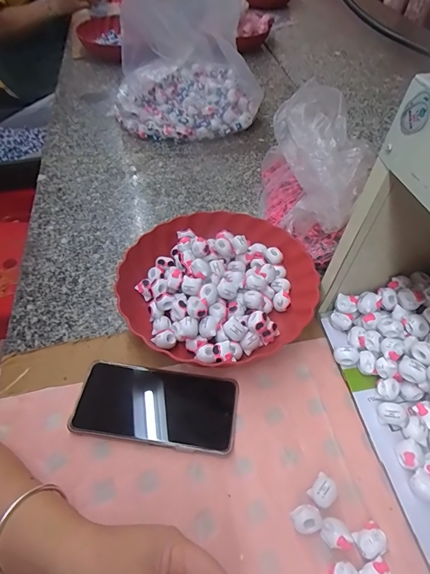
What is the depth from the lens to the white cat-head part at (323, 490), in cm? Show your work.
Edge pixels: (313, 483), (335, 500)
Physical size across the line of sight ≈ 2.5 cm
Apparent size = sqrt((335 - 313)^2 + (500 - 483)^2) = 28 px
Focal length ≈ 350 px
Depth = focal length * physical size / apparent size = 350 * 2.5 / 28 = 31.2 cm
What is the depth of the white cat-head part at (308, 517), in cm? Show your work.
Edge pixels: (291, 518), (322, 518)
Physical size across the line of sight ≈ 2.7 cm
Apparent size = 322 - 291 = 31 px
Depth = focal length * physical size / apparent size = 350 * 2.7 / 31 = 30.5 cm
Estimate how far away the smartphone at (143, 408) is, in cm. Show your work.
Edge pixels: (79, 396), (235, 419)
Physical size across the line of sight ≈ 16.6 cm
Apparent size = sqrt((235 - 79)^2 + (419 - 396)^2) = 158 px
Depth = focal length * physical size / apparent size = 350 * 16.6 / 158 = 36.8 cm
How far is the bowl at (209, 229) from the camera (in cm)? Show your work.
Edge pixels: (114, 288), (319, 288)
Physical size across the line of sight ≈ 26.7 cm
Apparent size = 319 - 114 = 205 px
Depth = focal length * physical size / apparent size = 350 * 26.7 / 205 = 45.6 cm
